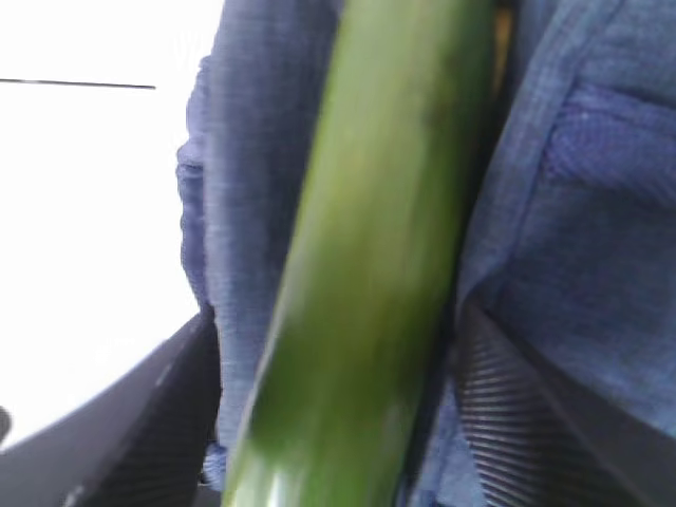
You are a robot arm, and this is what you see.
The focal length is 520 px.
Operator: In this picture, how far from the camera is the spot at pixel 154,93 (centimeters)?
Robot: 62.0 cm
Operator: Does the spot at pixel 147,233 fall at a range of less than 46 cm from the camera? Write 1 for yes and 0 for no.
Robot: 0
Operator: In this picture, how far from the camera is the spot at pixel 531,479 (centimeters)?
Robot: 7.9 cm
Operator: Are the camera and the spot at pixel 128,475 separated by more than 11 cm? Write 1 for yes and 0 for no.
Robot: 0
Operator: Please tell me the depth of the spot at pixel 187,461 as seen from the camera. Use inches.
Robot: 3.8 in
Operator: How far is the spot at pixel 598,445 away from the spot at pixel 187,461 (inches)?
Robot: 2.7 in
